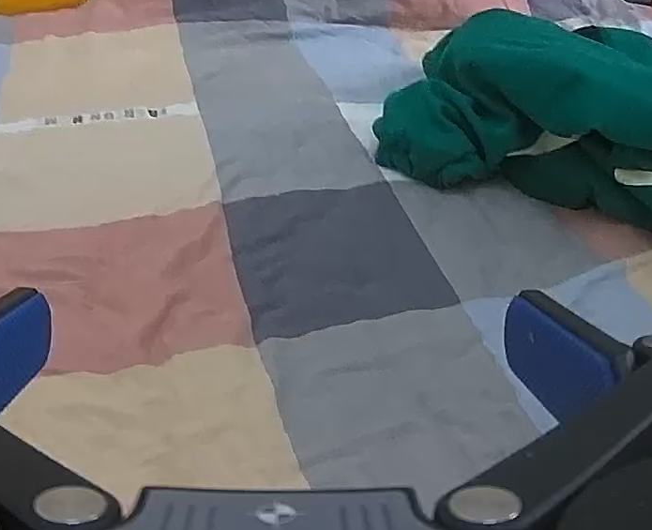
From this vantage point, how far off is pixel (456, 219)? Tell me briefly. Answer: 68.5 centimeters.
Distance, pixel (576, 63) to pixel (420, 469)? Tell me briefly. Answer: My estimate is 41.3 centimeters.
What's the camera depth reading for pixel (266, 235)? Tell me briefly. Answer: Maybe 63.5 centimeters.
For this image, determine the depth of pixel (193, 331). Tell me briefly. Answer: Somewhere near 53.4 centimeters.
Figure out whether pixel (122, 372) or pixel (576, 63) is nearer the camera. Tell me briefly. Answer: Going with pixel (122, 372).
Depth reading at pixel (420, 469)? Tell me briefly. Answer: Somewhere near 44.5 centimeters.
